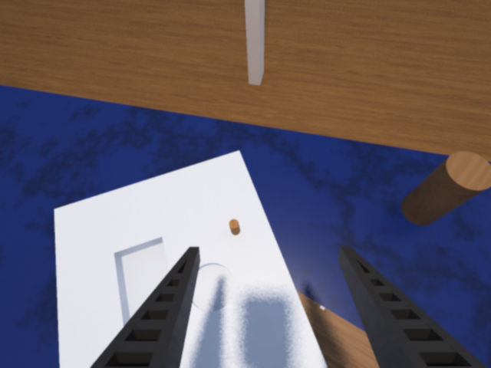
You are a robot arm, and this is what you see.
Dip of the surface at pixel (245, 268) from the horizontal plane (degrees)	0°
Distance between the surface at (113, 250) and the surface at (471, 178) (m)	0.283 metres
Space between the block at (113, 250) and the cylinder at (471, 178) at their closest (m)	0.140 metres
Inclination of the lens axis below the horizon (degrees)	63°
